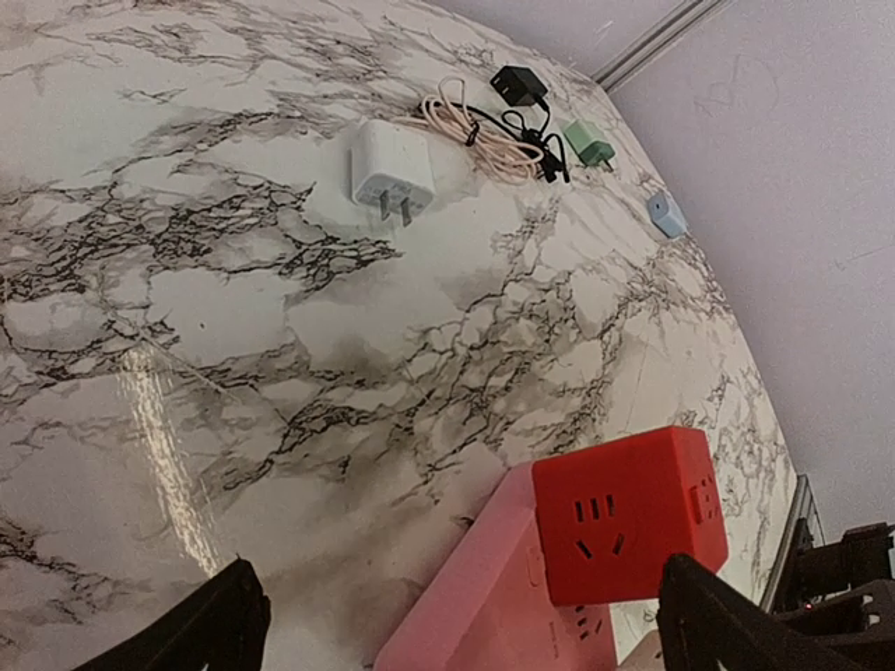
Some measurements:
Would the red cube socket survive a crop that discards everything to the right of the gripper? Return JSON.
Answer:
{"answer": "no"}
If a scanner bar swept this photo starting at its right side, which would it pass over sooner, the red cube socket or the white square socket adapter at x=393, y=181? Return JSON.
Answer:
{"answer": "the red cube socket"}
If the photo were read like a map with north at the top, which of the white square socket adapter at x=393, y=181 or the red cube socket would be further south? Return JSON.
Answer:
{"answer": "the red cube socket"}
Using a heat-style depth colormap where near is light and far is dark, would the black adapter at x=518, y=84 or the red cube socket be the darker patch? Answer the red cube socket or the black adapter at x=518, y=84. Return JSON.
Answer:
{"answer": "the black adapter"}
